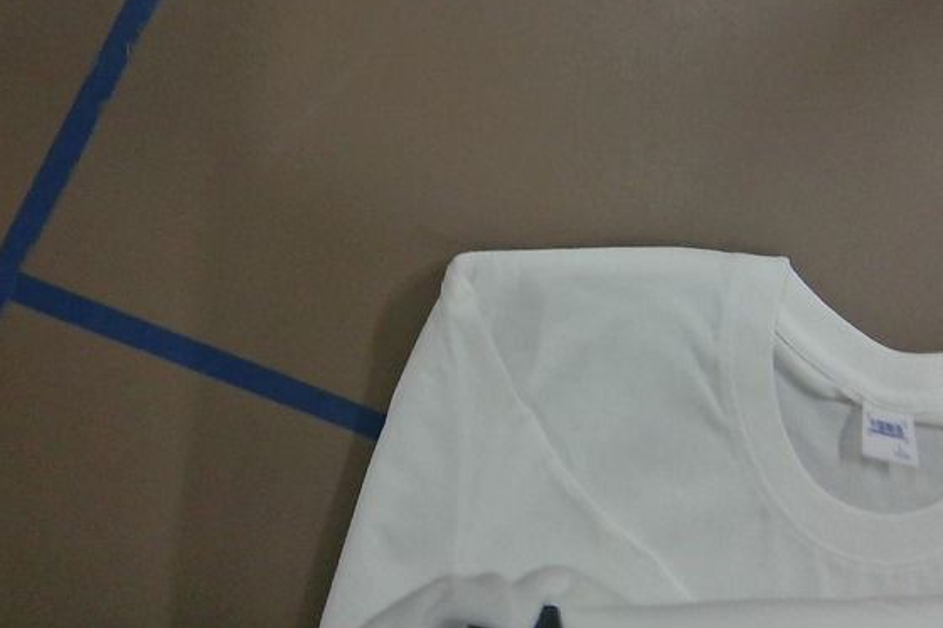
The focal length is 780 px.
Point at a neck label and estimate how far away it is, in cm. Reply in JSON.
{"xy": [886, 428], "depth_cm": 36.0}
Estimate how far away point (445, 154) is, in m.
0.315
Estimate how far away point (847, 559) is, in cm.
34.7
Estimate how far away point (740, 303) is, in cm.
34.4
